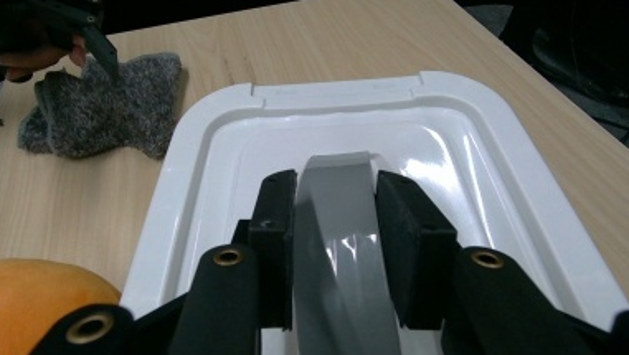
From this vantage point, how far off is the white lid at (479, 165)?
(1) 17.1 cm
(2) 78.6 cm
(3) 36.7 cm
(1)
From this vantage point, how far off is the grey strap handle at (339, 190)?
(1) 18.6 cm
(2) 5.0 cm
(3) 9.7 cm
(3)
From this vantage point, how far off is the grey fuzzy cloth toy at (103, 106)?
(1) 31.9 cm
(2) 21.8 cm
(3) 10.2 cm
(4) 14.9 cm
(1)
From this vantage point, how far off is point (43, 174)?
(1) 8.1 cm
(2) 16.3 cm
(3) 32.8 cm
(3)
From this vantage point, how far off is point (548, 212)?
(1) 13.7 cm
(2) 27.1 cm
(1)
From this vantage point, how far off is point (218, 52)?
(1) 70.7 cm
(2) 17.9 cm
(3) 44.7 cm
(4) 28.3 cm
(3)
